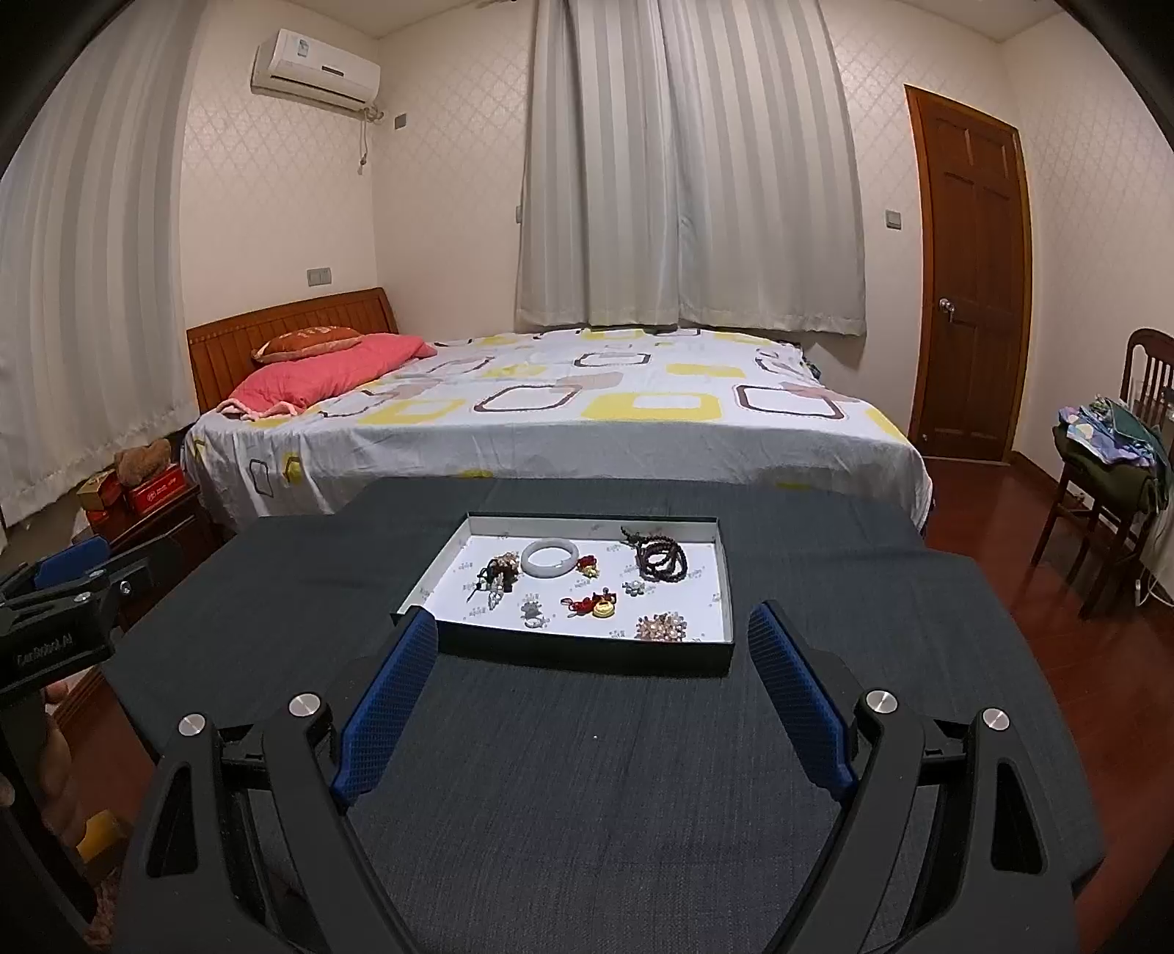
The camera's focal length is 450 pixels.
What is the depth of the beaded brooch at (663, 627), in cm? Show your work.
Actual span ≈ 4.9 cm
Opposite edges: (636, 627), (687, 627)
Span in the image = 687 - 636 = 51 px
Distance from the camera = focal length * actual span / span in the image = 450 * 4.9 / 51 = 43.2 cm
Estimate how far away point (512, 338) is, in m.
2.065
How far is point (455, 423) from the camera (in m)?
0.869
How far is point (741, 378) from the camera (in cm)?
107.9
